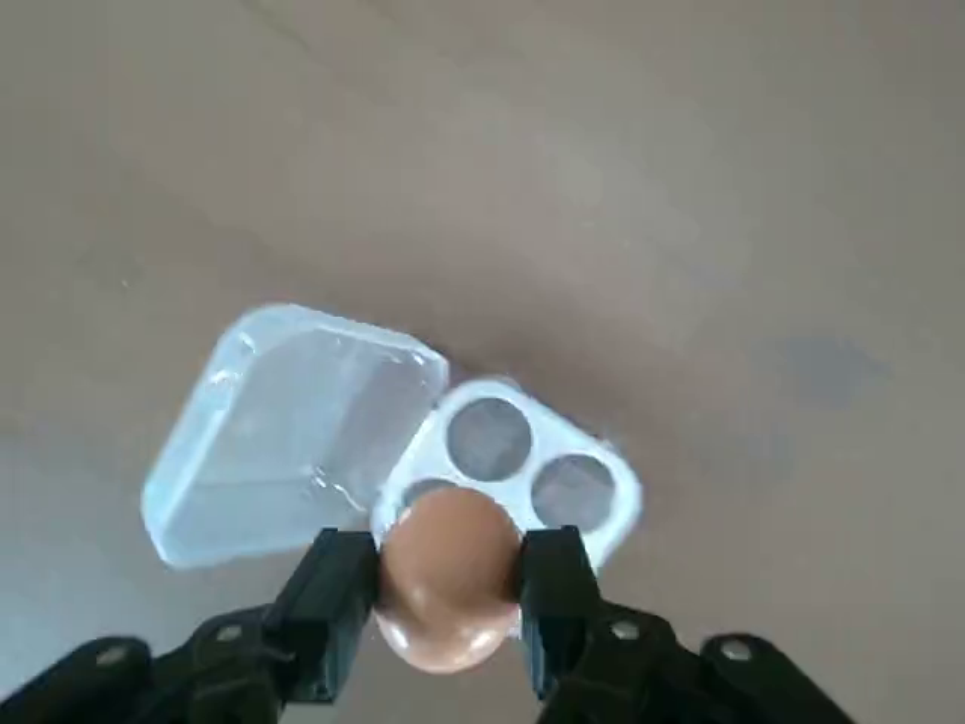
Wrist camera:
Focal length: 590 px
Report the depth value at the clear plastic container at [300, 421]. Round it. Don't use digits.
ten inches
